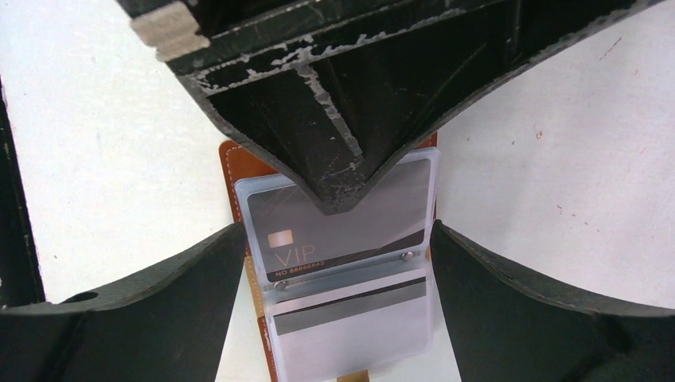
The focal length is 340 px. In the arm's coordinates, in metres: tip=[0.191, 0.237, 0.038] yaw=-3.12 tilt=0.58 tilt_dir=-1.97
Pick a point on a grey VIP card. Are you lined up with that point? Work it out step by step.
Grey VIP card: at (310, 242)
Where the gripper would land: (322, 205)
Error right in the picture ≈ -0.009 m
Error up in the picture ≈ -0.013 m
Picture right, in the arm's axes = (cos(yaw), sin(yaw)) = (cos(-3.12), sin(-3.12)) = (-1.000, -0.022)
Picture up, in the arm's axes = (-sin(yaw), cos(yaw)) = (0.022, -1.000)
Move = error right * picture right + error up * picture up = -0.009 * (-1.000, -0.022) + (-0.013) * (0.022, -1.000) = (0.009, 0.013) m
Target = tip + move = (0.191, 0.237) + (0.009, 0.013) = (0.200, 0.250) m
Distance to move = sqrt(0.009^2 + 0.013^2) = 0.016 m
Lined up (within 0.02 m)? 0.016 < 0.02, so yes
